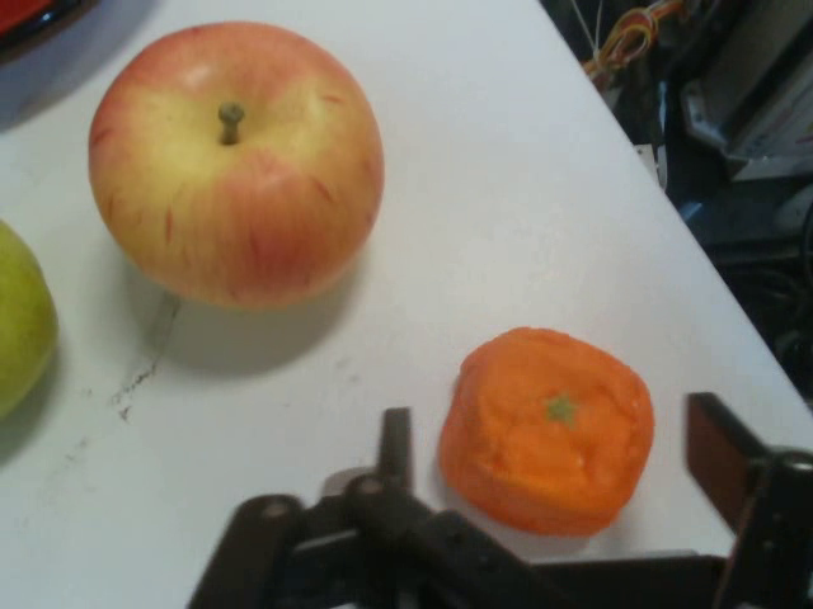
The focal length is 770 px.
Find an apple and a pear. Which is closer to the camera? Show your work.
Apple: at (236, 165), depth ≈ 18.1 cm
Pear: at (19, 317), depth ≈ 20.4 cm
Compare the depths: 18.1 < 20.4
Closer: apple
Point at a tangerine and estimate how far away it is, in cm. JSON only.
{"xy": [546, 429], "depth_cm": 20.2}
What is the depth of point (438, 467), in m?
0.240
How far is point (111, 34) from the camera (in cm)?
27.9
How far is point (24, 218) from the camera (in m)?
0.260
